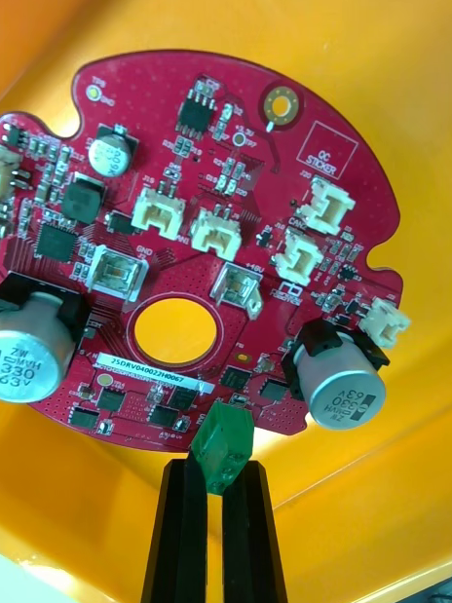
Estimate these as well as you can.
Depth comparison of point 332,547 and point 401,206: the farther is point 332,547.
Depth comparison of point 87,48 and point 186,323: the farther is point 186,323.
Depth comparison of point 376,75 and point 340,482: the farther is point 340,482.
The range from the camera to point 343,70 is 0.151 m.
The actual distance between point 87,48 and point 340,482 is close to 0.258 m.
